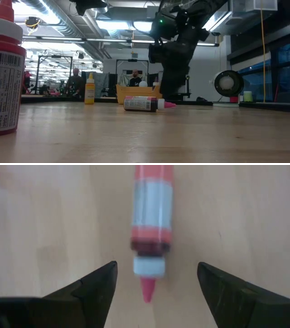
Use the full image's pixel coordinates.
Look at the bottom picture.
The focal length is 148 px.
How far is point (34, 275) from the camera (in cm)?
18.6
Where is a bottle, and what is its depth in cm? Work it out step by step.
Position in the image: (152, 224)
Opposite edges: (131, 232), (171, 234)
Size in the image = √((171 − 131)² + (234 − 232)²) = 40 px
Real size ≈ 3.2 cm
Distance = focal length × real size / size in the image = 148 × 3.2 / 40 = 11.8 cm
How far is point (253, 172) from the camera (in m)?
0.122
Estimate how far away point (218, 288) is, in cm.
8.3
